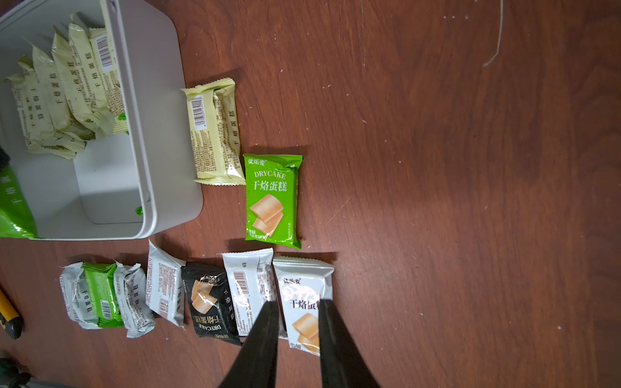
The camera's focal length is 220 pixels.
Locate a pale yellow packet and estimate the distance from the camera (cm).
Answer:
[215, 134], 17.9 centimetres
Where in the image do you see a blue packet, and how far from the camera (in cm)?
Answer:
I don't see a blue packet.
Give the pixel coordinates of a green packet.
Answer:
[272, 198]
